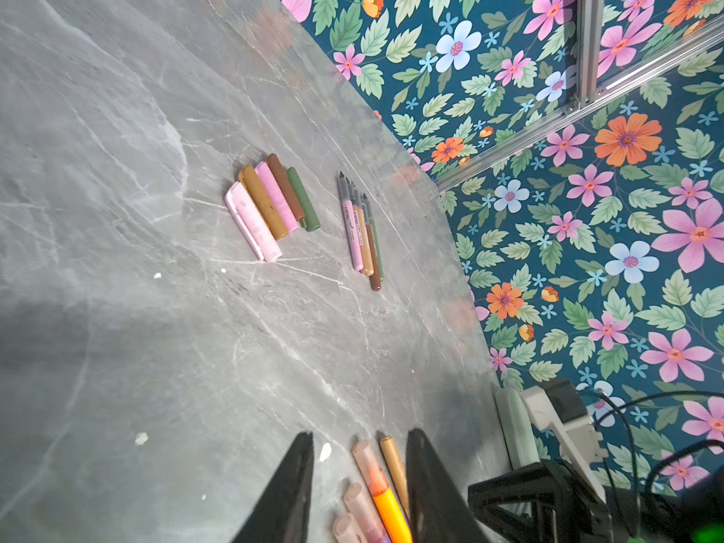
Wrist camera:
Query: If I drew a straight line from the surface at (465, 287) to the surface at (128, 410), how long would it be, in centimetres? Round it.
Result: 73 cm
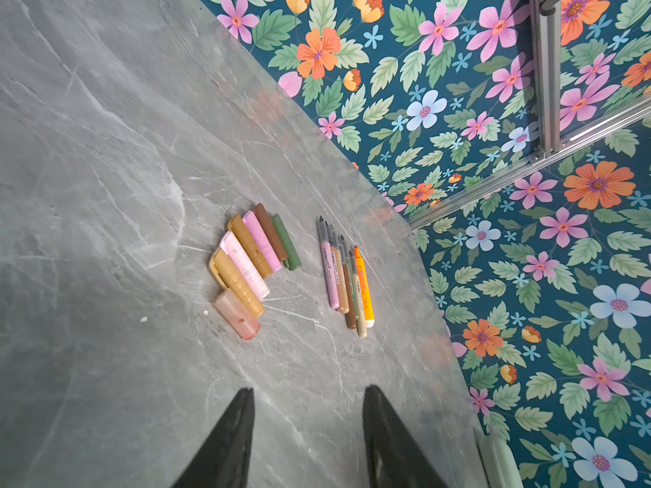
Query: If I drew a straight line from the surface at (538, 290) to the surface at (458, 332), how long would it be, in centimetres? Round it.
Result: 21 cm
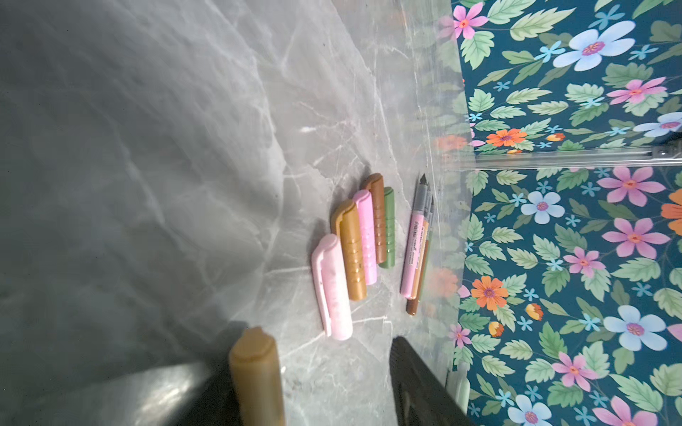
Query: If I drew a straight line from the surface at (567, 293) to the surface at (583, 325), how long would it be, in centimetres? Round it.
Result: 7 cm
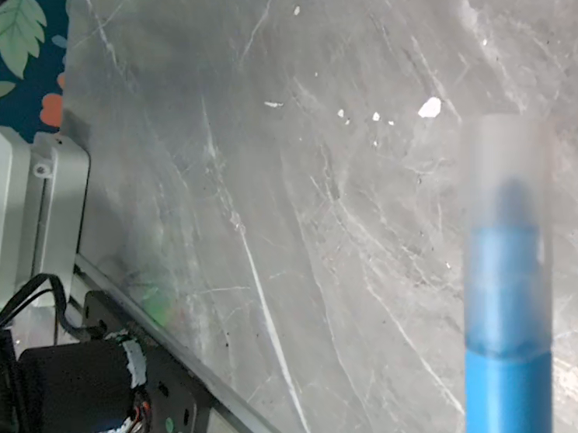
Query: If I drew a straight line from the surface at (501, 360) to the surface at (82, 320), how long would it be, in centimetres? Round it.
Result: 52 cm
